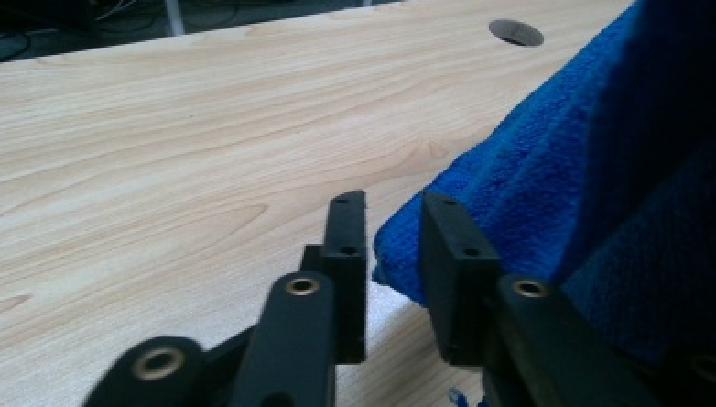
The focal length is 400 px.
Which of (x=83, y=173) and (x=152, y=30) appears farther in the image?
(x=152, y=30)

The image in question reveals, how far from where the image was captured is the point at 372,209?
7.85 inches

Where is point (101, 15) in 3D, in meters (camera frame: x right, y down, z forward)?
(-0.954, -0.699, 1.457)

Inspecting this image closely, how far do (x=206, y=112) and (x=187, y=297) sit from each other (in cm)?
12.0

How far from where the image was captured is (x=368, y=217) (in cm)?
19.6

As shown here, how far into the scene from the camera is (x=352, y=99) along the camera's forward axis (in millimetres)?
258

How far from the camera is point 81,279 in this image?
6.21 inches

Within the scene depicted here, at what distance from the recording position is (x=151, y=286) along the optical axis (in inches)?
6.28

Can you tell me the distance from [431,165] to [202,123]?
13.3cm

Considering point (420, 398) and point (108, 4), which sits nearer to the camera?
point (420, 398)

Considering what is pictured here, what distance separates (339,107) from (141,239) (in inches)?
5.41

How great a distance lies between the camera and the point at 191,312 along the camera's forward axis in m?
0.154

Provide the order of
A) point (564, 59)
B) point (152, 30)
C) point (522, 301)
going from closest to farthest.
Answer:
point (522, 301) → point (564, 59) → point (152, 30)

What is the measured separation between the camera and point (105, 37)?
140.9 centimetres

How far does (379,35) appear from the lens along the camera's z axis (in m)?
0.317

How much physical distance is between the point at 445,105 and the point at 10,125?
0.251 m

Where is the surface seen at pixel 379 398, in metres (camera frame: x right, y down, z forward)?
(0.008, 0.071, 0.143)

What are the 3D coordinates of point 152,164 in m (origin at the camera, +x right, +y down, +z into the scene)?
(-0.105, -0.020, 0.202)

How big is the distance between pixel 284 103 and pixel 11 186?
144mm

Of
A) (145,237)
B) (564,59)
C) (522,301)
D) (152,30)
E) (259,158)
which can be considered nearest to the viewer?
(522,301)

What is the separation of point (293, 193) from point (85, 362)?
10.8 cm

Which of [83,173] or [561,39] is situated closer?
[83,173]

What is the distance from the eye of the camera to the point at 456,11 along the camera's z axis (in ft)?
1.199
